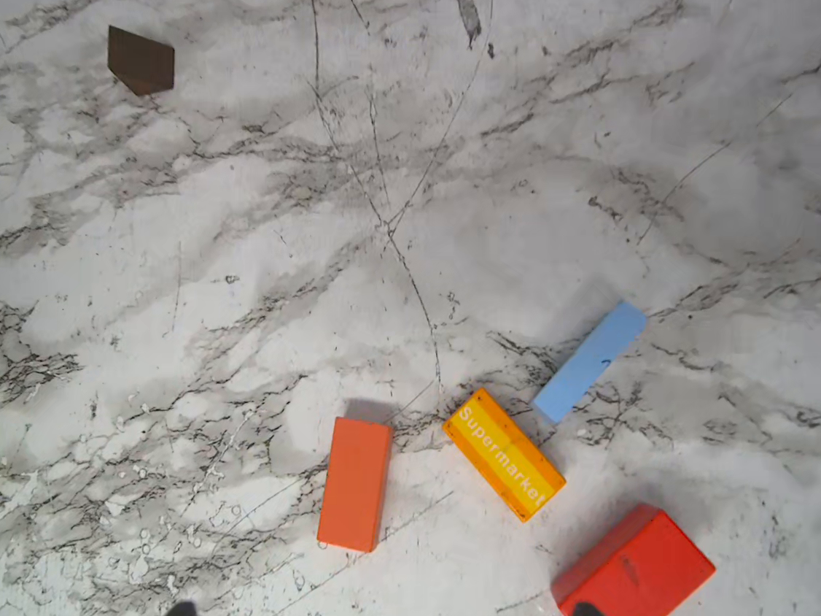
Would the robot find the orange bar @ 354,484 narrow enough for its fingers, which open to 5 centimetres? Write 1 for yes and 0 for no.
1
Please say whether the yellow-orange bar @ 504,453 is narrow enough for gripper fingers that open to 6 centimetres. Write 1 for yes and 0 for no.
1
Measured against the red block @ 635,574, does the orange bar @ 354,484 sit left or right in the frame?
left
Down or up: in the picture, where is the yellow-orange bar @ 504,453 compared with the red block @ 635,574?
up
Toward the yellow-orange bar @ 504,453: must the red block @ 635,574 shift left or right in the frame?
left
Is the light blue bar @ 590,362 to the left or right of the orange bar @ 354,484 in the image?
right
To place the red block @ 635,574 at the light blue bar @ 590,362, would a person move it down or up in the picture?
up
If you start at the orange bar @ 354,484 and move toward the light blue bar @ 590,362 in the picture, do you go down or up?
up
